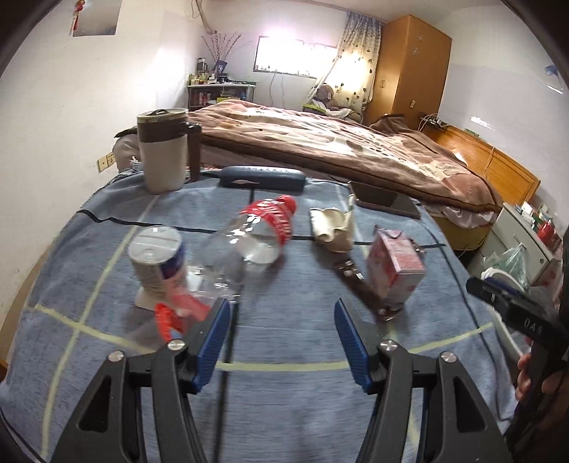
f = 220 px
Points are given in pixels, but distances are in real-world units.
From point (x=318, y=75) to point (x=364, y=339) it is 114.3 inches.
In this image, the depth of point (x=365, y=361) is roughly 2.5 inches.
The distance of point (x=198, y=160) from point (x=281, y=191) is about 5.7 inches.
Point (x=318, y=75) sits 80.2 inches from the camera.
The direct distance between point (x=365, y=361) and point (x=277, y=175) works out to 13.1 inches.
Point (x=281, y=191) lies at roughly 14.1 inches from the camera.
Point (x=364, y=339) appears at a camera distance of 2.9 inches.
